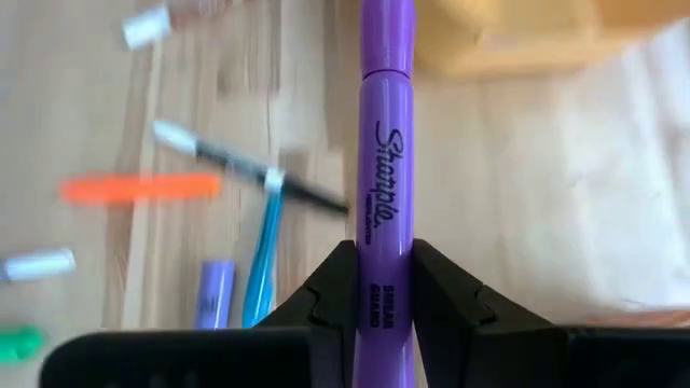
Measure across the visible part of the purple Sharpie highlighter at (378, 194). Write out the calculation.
Actual span ≈ 1.5 cm
Endpoints: (357, 194), (413, 194)
Span in the image = 413 - 357 = 56 px
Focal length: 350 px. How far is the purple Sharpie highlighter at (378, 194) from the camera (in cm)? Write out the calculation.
Distance = focal length * actual span / span in the image = 350 * 1.5 / 56 = 9.4 cm
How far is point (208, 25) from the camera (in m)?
0.26
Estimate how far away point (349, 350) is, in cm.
7.7
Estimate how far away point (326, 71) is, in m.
0.26
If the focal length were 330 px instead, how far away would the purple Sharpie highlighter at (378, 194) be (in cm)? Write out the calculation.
Distance = focal length * actual span / span in the image = 330 * 1.5 / 56 = 8.8 cm
